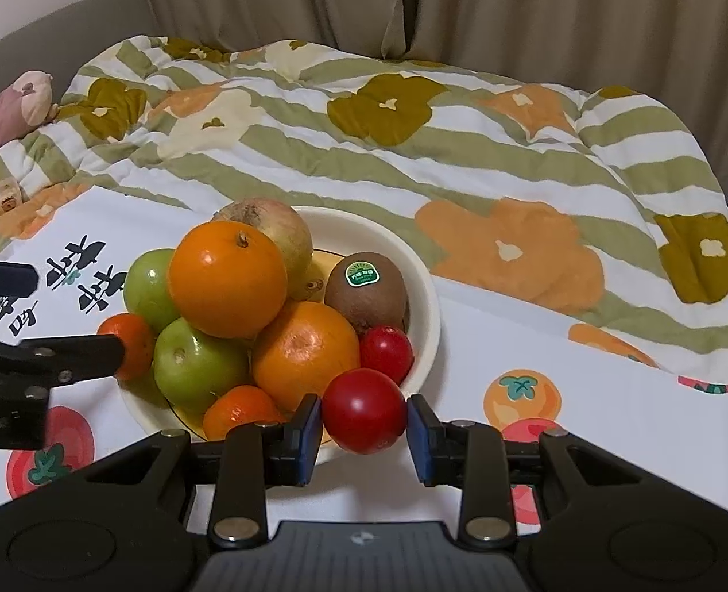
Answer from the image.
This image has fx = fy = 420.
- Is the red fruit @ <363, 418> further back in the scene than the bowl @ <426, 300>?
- No
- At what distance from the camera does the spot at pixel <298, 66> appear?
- I'd estimate 108.1 centimetres.
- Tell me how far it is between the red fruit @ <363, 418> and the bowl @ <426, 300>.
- About 12.5 centimetres, straight-line.
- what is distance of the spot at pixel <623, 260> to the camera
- Somewhere near 52.2 centimetres.
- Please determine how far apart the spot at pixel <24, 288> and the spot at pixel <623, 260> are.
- My estimate is 64.8 centimetres.
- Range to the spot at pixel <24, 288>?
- It's about 17.6 centimetres away.
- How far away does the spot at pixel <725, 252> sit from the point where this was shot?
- The depth is 49.9 centimetres.
